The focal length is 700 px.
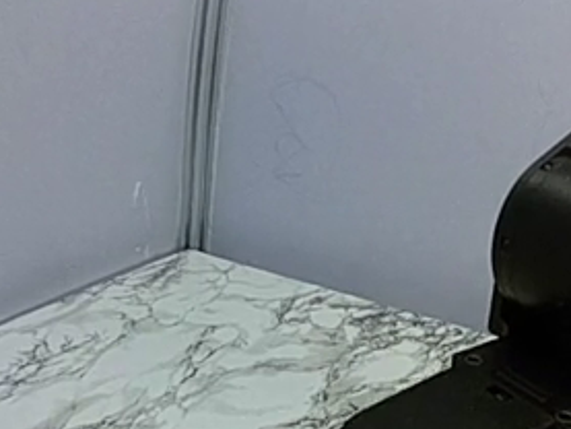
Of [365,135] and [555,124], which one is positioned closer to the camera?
[555,124]

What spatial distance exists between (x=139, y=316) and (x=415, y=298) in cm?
34.3

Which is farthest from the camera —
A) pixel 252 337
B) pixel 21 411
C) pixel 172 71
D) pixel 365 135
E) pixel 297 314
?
pixel 172 71

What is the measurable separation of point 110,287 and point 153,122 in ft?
0.743

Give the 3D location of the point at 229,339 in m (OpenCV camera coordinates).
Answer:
(-0.058, 0.125, 0.701)

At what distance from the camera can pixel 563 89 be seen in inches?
28.08

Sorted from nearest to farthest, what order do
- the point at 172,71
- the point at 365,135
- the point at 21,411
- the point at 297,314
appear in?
1. the point at 21,411
2. the point at 297,314
3. the point at 365,135
4. the point at 172,71

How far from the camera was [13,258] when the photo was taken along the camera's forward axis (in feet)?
2.425

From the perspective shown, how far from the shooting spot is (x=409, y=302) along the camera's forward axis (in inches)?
33.94

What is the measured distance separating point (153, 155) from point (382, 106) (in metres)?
0.307

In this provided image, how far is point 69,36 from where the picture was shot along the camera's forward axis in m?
0.745

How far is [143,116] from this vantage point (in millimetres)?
881

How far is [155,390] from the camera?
0.591 meters

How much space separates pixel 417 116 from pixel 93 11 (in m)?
0.399

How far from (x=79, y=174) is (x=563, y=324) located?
2.289 ft

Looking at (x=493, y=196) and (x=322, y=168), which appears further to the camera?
(x=322, y=168)

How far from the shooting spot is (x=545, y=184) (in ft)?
0.664

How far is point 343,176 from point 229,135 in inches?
7.26

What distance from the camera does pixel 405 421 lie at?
0.579 ft

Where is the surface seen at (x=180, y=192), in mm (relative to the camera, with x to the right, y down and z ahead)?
(-149, -32, 984)

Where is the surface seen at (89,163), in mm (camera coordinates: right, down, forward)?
(-236, -64, 819)

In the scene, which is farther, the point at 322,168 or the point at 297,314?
the point at 322,168

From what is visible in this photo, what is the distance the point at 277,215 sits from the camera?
3.109 ft
